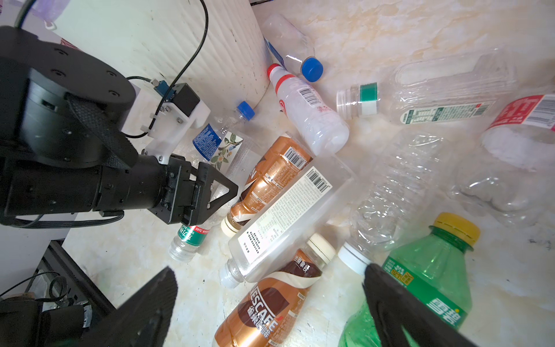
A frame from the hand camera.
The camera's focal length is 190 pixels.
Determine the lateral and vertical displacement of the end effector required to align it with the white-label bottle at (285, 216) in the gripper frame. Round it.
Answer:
2cm to the right / 6cm down
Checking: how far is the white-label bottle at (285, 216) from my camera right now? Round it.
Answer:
22cm
